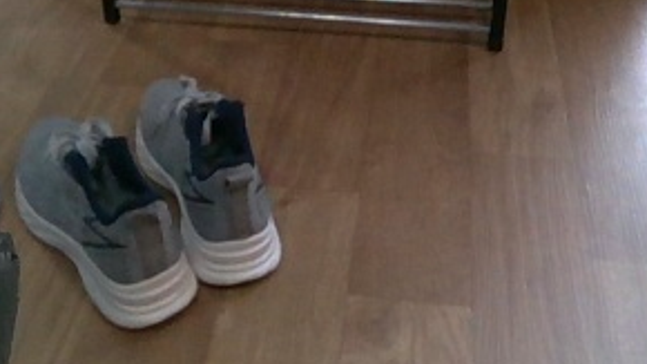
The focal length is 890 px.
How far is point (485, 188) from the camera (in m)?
0.856
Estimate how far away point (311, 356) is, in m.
0.699
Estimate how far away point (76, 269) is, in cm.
77.0
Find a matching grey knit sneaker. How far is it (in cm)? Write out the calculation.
Location: (192, 139)
Endpoints: (173, 79), (234, 285)
Size in the image = sqrt((234 - 173)**2 + (285 - 79)**2) = 215 px
Real size ~ 18.7 cm
Depth = focal length * real size / size in the image = 890 * 18.7 / 215 = 77.4 cm
